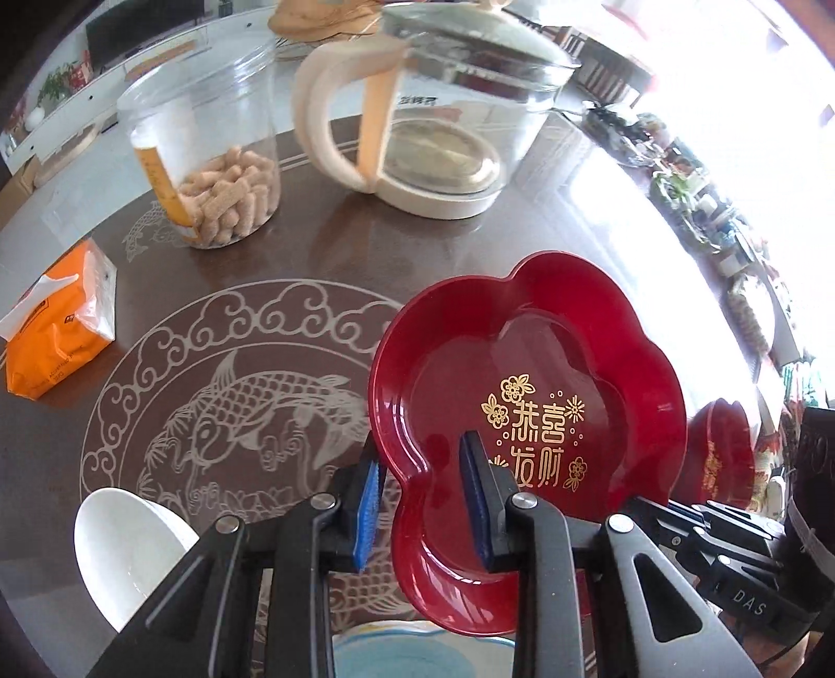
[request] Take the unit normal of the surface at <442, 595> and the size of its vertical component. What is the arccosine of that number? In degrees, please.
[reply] 55°
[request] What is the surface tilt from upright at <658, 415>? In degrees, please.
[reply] 17°
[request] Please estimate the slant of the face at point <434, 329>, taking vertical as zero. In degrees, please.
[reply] 34°
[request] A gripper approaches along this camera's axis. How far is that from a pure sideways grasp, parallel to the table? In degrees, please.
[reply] 65°
